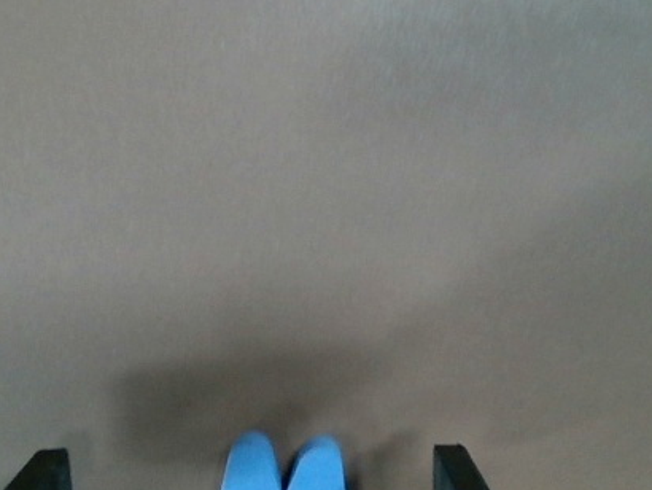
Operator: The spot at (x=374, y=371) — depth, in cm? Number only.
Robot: 17.5
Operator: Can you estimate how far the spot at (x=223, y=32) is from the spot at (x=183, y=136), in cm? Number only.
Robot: 2.9
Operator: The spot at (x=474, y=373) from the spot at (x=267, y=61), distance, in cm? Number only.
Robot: 10.3
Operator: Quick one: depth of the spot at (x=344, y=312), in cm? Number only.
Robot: 17.3
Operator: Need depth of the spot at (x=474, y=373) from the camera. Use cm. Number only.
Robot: 17.6
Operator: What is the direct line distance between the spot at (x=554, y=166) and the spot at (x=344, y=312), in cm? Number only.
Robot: 6.9
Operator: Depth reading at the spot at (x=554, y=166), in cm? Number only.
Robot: 16.8
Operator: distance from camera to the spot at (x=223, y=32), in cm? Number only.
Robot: 16.0
